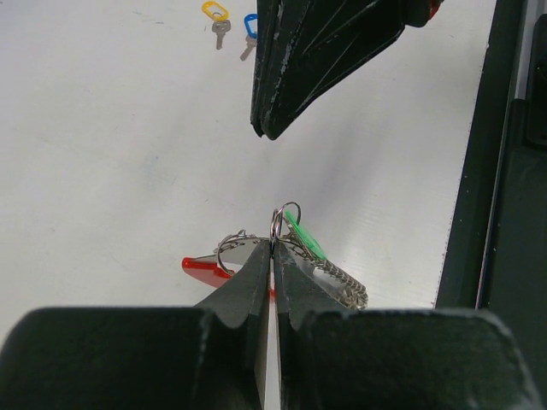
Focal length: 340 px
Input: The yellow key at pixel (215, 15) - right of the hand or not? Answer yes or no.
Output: No.
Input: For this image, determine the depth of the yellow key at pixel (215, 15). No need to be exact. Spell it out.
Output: Forty-five centimetres.
